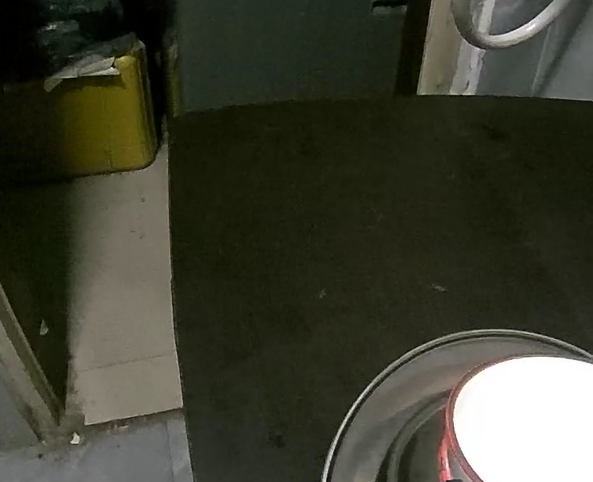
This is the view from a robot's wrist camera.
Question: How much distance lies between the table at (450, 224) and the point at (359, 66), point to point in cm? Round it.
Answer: 81 centimetres

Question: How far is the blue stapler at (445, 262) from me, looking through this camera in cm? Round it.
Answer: no blue stapler in this image

